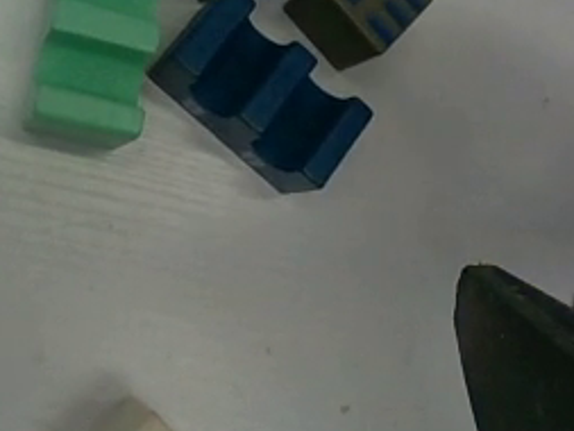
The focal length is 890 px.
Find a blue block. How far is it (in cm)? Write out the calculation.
Pixel: (239, 82)
Opposite edges: (188, 27), (340, 160)
Apparent span = √((340 − 188)² + (160 − 27)²) = 202 px
Physical span ≈ 6.0 cm
Distance = focal length × physical span ÷ apparent span = 890 × 6.0 ÷ 202 = 26.4 cm
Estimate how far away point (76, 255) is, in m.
0.266
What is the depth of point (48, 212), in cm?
26.4
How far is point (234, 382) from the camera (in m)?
0.280
